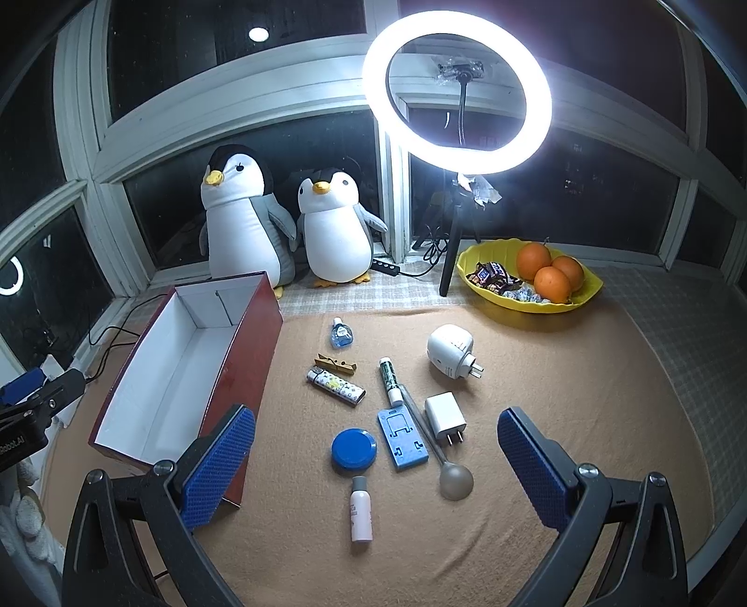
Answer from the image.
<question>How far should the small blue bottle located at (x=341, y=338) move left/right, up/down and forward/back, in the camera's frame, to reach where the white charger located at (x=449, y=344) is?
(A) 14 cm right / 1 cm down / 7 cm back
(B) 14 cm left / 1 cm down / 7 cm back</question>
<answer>A</answer>
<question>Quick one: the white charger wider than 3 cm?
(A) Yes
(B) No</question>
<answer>A</answer>
